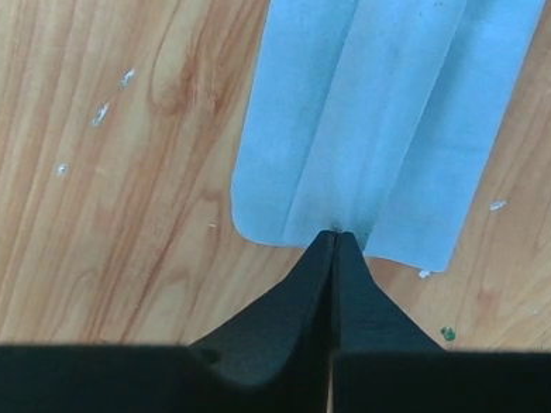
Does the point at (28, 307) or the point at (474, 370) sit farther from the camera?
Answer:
the point at (28, 307)
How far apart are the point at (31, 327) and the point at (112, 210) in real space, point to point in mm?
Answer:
41 mm
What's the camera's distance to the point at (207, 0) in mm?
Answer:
132 mm
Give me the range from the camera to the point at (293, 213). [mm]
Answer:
156 mm
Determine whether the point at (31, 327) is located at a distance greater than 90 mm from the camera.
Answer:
yes
